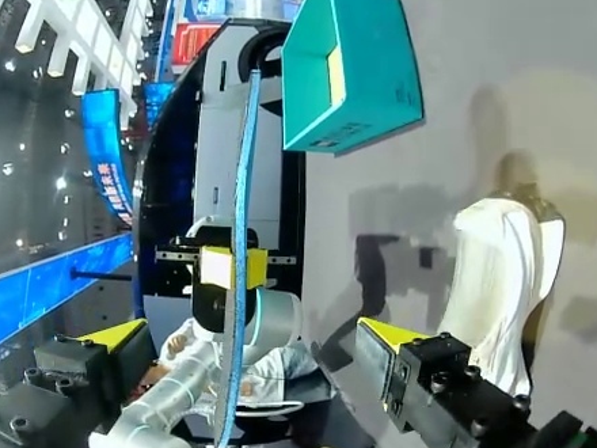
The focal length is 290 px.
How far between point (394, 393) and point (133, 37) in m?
8.292

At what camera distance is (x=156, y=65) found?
5.666 metres

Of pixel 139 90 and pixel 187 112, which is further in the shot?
pixel 139 90

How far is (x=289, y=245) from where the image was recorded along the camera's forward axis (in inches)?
110.07

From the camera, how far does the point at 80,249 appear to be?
5360 millimetres

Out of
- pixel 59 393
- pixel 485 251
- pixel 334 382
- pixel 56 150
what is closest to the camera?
pixel 59 393

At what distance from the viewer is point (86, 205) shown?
217.63 inches

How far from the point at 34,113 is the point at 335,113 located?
649.0 centimetres

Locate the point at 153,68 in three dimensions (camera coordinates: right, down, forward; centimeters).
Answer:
(-342.9, -390.1, 571.6)

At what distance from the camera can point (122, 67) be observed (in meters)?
5.458

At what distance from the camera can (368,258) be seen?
1.911 feet

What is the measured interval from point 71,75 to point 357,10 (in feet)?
23.829

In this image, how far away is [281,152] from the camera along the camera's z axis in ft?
8.841

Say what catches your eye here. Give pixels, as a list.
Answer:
- insole (242, 223)

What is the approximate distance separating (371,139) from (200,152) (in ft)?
7.185

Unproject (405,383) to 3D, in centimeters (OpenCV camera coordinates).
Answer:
(3.6, 5.0, 7.7)

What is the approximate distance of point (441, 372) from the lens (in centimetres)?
7.0

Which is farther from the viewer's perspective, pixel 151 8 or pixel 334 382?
pixel 151 8
